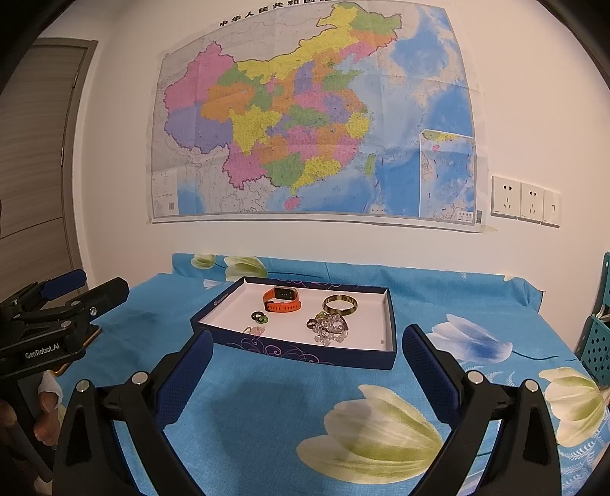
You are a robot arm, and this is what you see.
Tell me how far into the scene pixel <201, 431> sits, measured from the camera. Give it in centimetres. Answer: Around 17.2 cm.
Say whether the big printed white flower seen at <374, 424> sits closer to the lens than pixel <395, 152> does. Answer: Yes.
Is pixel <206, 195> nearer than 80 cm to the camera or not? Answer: Yes.
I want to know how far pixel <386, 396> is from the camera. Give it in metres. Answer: Looks like 0.217 m.
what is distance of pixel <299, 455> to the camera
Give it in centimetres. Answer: I'd estimate 15.7 cm.
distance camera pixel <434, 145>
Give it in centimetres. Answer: That's 38.3 cm.
